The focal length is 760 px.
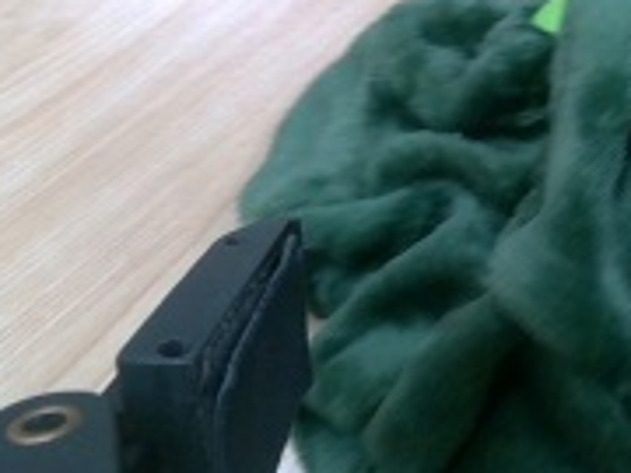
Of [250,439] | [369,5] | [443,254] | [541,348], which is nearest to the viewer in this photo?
[250,439]

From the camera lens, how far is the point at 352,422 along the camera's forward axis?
0.178 meters

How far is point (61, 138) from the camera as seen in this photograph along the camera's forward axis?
10.75 inches

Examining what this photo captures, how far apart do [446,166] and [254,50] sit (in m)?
0.122

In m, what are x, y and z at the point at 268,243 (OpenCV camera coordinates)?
(-0.005, 0.001, 0.095)

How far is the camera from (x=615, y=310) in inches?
5.01

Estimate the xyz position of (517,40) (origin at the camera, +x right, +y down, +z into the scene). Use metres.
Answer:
(0.046, -0.045, 0.169)

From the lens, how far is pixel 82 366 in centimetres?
23.4

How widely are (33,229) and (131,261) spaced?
3.5 cm

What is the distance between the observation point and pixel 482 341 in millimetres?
144

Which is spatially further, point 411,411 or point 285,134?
point 285,134

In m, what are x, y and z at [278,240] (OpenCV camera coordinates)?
(-0.004, 0.000, 0.096)

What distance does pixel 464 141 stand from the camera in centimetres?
18.1

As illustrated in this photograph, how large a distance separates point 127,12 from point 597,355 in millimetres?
230

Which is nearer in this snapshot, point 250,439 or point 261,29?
point 250,439

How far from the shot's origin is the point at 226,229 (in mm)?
248

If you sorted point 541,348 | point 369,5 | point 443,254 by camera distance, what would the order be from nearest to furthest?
point 541,348
point 443,254
point 369,5

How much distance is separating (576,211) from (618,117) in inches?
0.77

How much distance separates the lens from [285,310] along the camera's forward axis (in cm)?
9.5

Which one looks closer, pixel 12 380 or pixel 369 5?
pixel 12 380

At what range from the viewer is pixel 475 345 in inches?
5.73

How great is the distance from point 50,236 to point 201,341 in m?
0.195
